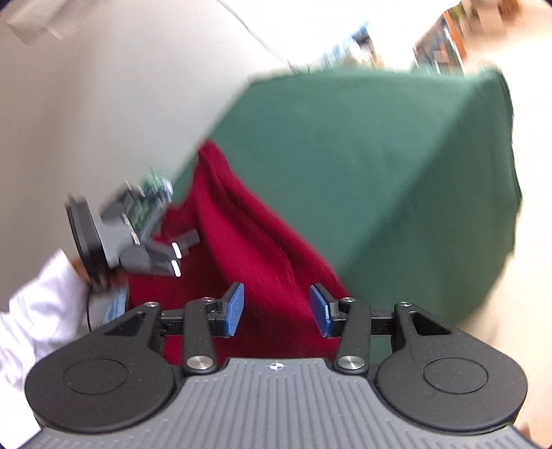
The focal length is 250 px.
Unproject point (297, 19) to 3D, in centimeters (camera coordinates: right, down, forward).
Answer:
(7.2, -77.1, 75.3)

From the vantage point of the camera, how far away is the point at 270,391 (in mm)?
47

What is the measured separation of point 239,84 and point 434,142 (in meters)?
0.782

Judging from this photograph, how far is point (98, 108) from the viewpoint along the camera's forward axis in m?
0.654

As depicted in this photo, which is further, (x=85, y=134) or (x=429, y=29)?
(x=85, y=134)

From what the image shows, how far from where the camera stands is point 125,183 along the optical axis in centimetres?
80.9

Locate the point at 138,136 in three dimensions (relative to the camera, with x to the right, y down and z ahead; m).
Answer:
(-0.480, -0.299, 0.761)

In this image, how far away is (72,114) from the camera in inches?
24.23

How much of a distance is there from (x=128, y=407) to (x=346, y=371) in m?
0.049

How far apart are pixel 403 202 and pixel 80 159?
0.969 meters

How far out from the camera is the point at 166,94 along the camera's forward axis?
28.93 inches

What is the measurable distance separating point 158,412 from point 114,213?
387mm

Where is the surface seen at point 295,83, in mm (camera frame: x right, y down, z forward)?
(37, -301, 499)

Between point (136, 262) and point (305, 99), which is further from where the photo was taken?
point (305, 99)

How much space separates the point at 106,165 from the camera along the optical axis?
0.751m

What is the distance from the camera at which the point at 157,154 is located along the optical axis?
0.815m

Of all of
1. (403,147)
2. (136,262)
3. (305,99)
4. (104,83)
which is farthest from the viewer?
(104,83)

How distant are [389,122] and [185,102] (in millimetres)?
740

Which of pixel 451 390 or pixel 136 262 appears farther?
pixel 136 262

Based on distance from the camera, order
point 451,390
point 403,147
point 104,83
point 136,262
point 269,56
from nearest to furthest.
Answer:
point 451,390
point 403,147
point 136,262
point 104,83
point 269,56

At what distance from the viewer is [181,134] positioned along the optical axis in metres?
0.818

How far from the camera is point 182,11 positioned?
60.7cm

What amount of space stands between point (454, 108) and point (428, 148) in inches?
2.51
